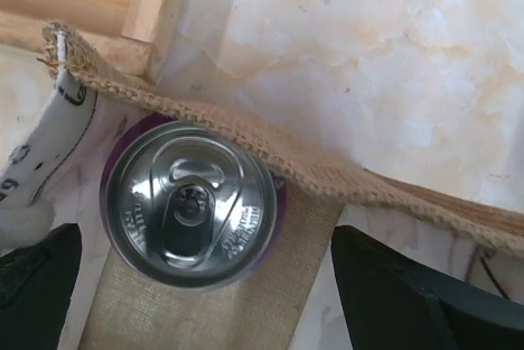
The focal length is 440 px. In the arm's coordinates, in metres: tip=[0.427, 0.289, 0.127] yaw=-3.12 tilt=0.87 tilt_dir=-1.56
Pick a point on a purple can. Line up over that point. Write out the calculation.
Purple can: pixel (194, 208)
Spot straight below the gripper: (207, 232)
Error right in the image ≈ -0.005 m
Error up in the image ≈ 0.010 m
Image right, in the arm's axes = (cos(yaw), sin(yaw)) = (cos(-3.12), sin(-3.12)) = (-1.000, -0.022)
Image up, in the arm's axes = (-sin(yaw), cos(yaw)) = (0.022, -1.000)
Move = error right · image right + error up · image up = -0.005 · (-1.000, -0.022) + 0.010 · (0.022, -1.000) = (0.005, -0.010) m
Target = tip + move = (0.427, 0.289) + (0.005, -0.010) = (0.432, 0.279) m
Length of the move = √(0.005² + (-0.010)²) = 0.011 m
Already lined up (within 0.02 m)? 0.011 < 0.02, so yes
